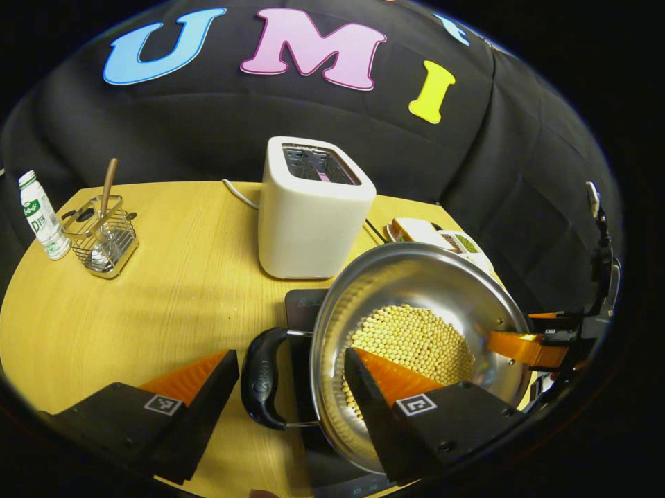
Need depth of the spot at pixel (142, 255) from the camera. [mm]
About 265 millimeters
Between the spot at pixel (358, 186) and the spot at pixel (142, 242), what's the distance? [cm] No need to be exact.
About 36 centimeters
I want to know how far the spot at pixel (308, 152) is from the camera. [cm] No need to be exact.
About 33 centimeters
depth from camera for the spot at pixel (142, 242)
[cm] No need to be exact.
About 28 centimeters
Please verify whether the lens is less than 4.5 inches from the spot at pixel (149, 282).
Nope
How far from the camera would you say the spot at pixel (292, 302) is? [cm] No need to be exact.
About 24 centimeters
